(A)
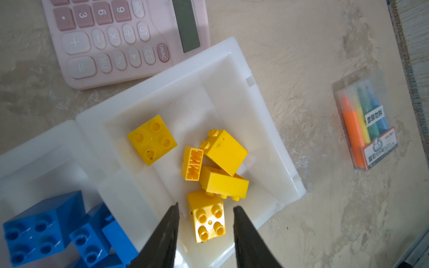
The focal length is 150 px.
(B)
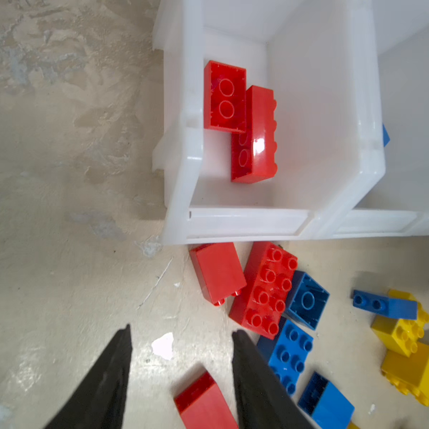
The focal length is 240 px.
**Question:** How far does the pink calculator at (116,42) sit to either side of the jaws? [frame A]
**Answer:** 0.085 meters to the left

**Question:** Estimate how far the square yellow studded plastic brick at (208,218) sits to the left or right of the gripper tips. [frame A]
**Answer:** 0.002 meters to the right

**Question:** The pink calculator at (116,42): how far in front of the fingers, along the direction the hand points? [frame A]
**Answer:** 0.104 meters

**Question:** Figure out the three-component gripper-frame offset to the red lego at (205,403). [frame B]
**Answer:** 0.017 meters to the right; 0.103 meters down; 0.032 meters forward

